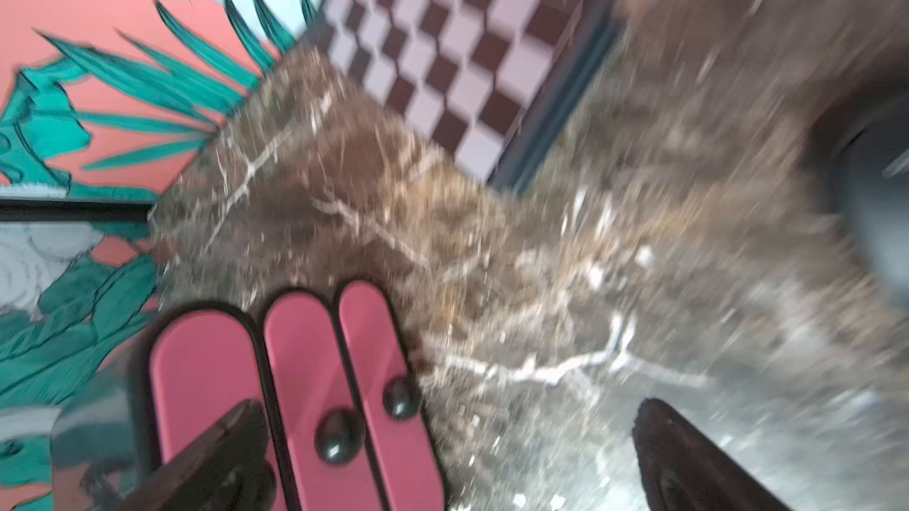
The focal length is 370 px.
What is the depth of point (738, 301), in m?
0.194
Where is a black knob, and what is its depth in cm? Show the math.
Position in the image: (340, 431)
Endpoints: (315, 436), (363, 436)
Span in pixels = 363 - 315 = 48 px
Real span ≈ 2.9 cm
Distance from the camera = focal length · real span / span in pixels = 370 · 2.9 / 48 = 22.4 cm
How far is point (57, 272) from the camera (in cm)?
59.2
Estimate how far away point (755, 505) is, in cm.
6.1
